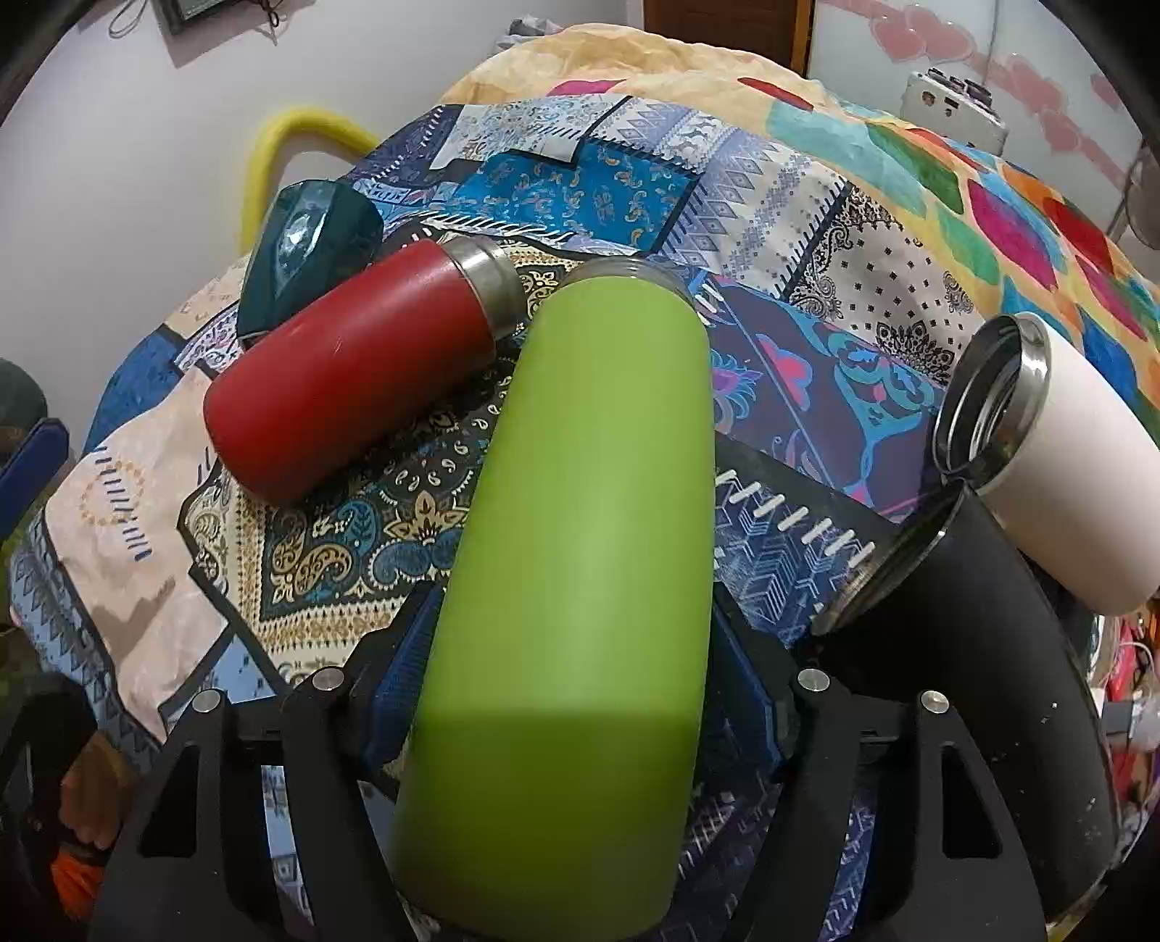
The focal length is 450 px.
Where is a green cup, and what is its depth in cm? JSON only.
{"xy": [580, 551], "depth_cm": 8.5}
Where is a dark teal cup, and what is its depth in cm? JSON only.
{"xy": [304, 247], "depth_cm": 16.7}
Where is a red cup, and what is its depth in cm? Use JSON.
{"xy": [355, 370], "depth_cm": 13.1}
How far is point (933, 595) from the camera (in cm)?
7.1
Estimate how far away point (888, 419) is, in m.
0.157
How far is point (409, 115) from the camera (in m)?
0.991
